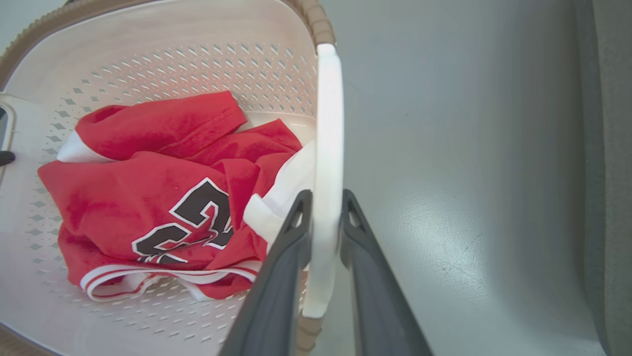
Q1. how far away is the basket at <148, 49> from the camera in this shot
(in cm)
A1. Around 18.5 cm.

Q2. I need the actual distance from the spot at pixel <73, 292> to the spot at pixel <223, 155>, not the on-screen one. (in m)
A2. I'd say 0.155 m.

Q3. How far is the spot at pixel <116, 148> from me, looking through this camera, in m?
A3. About 0.188 m from the camera.

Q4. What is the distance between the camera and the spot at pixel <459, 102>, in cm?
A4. That's 24.1 cm.

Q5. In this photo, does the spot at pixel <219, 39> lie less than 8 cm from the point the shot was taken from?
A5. No

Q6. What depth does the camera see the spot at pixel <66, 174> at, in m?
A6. Somewhere near 0.173 m.

